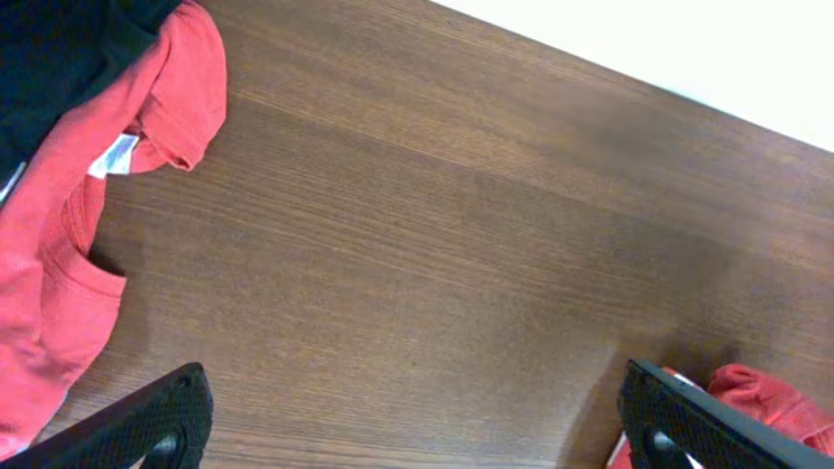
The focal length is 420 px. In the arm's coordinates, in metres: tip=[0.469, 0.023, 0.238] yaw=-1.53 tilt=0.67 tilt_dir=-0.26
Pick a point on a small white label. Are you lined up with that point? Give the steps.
Small white label: pixel (111, 163)
Where the gripper would land if it went straight down: (344, 330)
Offset right in the image ~ -0.172 m
Offset up in the image ~ 0.117 m
Image right, in the arm's axes = (cos(yaw), sin(yaw)) = (cos(-1.53), sin(-1.53)) = (0.041, -0.999)
Image up, in the arm's axes = (-sin(yaw), cos(yaw)) = (0.999, 0.041)
Move = offset right * image right + offset up * image up = -0.172 * (0.041, -0.999) + 0.117 * (0.999, 0.041) = (0.110, 0.177) m
Goal = tip + move = (0.469, 0.023) + (0.110, 0.177) = (0.579, 0.200) m
Length of the move = sqrt(0.110**2 + 0.177**2) = 0.208 m
Lined up (within 0.02 m)? 0.208 >= 0.02, so no
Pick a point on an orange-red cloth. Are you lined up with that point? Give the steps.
Orange-red cloth: pixel (160, 104)
Where the gripper would land if it went straight down: (344, 330)
Offset right in the image ~ -0.136 m
Offset up in the image ~ 0.156 m
Image right, in the arm's axes = (cos(yaw), sin(yaw)) = (cos(-1.53), sin(-1.53)) = (0.041, -0.999)
Image up, in the arm's axes = (-sin(yaw), cos(yaw)) = (0.999, 0.041)
Move = offset right * image right + offset up * image up = -0.136 * (0.041, -0.999) + 0.156 * (0.999, 0.041) = (0.150, 0.142) m
Goal = tip + move = (0.469, 0.023) + (0.150, 0.142) = (0.619, 0.165) m
Length of the move = sqrt(0.150**2 + 0.142**2) = 0.207 m
Lined up (within 0.02 m)? 0.207 >= 0.02, so no
